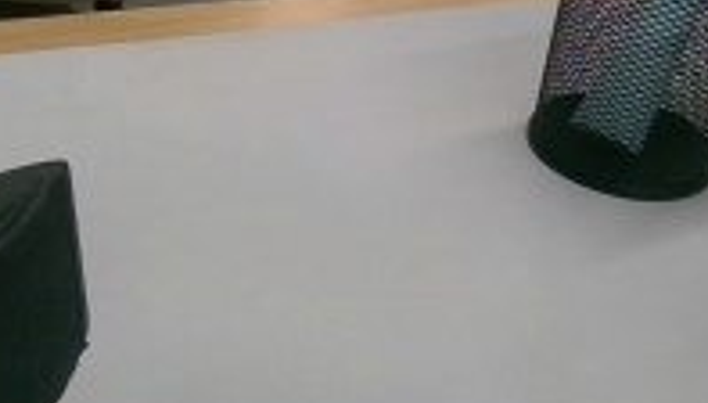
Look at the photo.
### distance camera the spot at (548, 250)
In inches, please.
Around 11 inches.

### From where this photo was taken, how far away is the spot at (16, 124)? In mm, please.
Around 321 millimetres.

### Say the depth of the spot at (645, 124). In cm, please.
Around 30 centimetres.

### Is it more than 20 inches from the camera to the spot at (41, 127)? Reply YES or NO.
NO.

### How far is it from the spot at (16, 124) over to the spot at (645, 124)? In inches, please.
Around 10 inches.

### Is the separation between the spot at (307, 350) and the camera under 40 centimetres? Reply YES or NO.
YES.

